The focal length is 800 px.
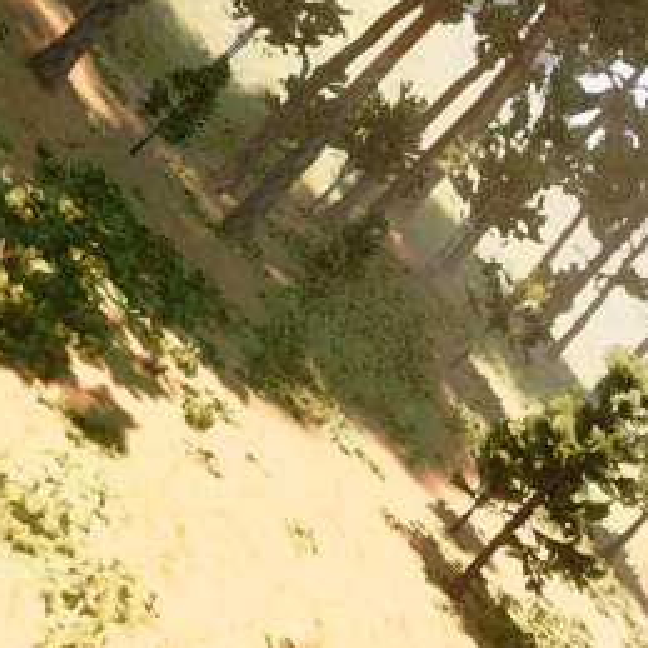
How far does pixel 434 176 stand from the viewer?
46515 mm

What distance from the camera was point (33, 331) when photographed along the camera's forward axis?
446 inches

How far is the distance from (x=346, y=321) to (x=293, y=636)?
704 inches

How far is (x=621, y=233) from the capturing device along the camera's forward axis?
45.7 metres

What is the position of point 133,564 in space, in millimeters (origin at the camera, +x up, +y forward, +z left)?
(-2332, 9238, 1915)

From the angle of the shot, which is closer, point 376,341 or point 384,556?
point 384,556

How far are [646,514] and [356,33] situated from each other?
140 feet

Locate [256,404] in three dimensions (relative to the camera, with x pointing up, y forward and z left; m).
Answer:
(-1.46, 17.40, 1.33)

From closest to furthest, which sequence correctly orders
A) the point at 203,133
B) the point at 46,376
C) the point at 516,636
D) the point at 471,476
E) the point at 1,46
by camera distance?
the point at 46,376, the point at 1,46, the point at 516,636, the point at 471,476, the point at 203,133

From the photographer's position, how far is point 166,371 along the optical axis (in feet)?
46.3

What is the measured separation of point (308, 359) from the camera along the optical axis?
24.5 metres

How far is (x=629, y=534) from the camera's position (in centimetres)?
3339

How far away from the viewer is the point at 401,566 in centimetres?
1663

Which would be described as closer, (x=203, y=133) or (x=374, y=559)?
(x=374, y=559)

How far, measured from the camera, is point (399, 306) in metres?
33.8

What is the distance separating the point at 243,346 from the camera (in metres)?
19.9

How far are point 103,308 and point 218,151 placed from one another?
66.5 feet

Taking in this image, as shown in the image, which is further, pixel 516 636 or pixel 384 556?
pixel 516 636

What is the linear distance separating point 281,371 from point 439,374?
13.0m

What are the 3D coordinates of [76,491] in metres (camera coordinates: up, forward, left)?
(-1.67, 9.51, 2.63)

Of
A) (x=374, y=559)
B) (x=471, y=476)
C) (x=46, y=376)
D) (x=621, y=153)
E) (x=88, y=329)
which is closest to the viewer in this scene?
(x=46, y=376)

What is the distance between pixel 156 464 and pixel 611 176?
136 feet

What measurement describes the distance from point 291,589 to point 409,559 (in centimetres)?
661
